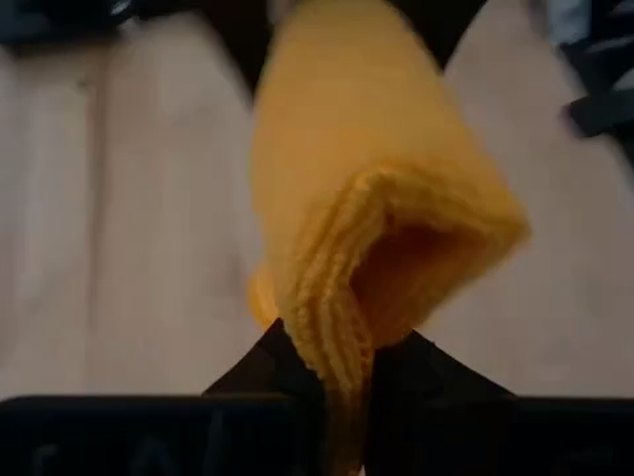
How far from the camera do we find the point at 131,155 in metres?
0.286

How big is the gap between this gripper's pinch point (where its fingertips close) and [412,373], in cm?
4.5

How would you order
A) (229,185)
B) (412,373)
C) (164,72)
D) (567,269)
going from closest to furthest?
(412,373), (567,269), (229,185), (164,72)

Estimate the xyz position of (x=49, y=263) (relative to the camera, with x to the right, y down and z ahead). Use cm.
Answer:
(-16.4, 1.6, 25.3)

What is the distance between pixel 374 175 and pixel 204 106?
267 mm

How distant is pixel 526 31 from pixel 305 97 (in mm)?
309

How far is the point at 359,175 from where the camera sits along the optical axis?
65 mm

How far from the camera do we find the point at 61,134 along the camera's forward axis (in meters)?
0.296

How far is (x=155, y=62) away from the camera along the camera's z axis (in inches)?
12.66

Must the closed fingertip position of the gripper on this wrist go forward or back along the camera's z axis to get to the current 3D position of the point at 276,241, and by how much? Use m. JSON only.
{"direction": "back", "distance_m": 0.036}

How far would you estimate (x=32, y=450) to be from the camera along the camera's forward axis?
0.109ft

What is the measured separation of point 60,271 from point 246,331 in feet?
0.400

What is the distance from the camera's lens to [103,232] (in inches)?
10.28

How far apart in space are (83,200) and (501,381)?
0.268 m

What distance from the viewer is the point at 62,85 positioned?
31.5 centimetres

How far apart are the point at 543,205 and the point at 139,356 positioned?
24.6cm

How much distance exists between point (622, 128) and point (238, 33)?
27.1 cm

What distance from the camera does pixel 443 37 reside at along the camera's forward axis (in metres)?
0.119

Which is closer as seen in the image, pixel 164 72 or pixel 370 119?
pixel 370 119

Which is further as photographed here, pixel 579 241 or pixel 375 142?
pixel 579 241

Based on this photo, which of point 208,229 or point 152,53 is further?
point 152,53

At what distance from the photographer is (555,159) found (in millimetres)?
270

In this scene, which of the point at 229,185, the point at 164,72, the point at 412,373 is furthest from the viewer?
the point at 164,72

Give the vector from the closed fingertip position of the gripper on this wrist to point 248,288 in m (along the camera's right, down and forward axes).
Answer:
(-0.044, 0.009, 0.130)

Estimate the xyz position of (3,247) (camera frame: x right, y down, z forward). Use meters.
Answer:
(-0.198, 0.006, 0.259)

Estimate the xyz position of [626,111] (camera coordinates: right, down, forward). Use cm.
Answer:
(19.4, -7.9, 27.4)

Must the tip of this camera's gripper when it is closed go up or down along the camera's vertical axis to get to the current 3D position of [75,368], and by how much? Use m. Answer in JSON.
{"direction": "down", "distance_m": 0.051}
